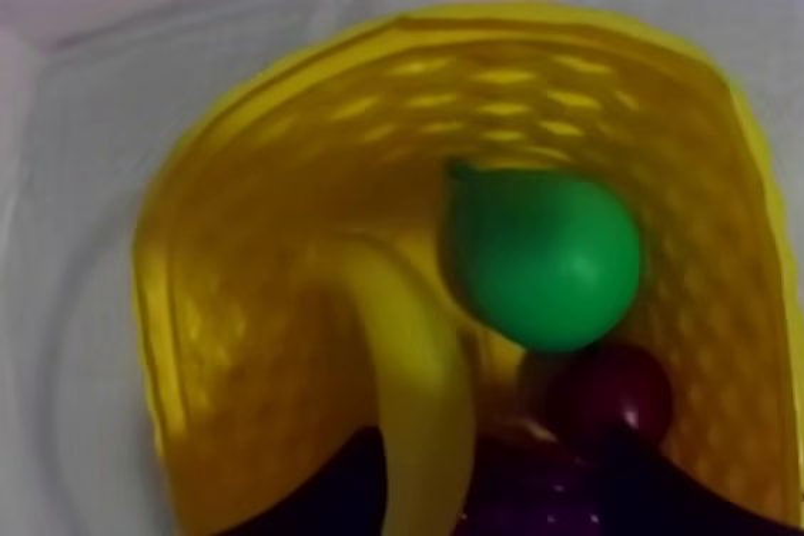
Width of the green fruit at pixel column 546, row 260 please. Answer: 7.8 cm
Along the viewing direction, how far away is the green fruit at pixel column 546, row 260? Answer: 19.8 cm
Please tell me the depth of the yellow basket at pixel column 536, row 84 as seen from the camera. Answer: 18.0 cm
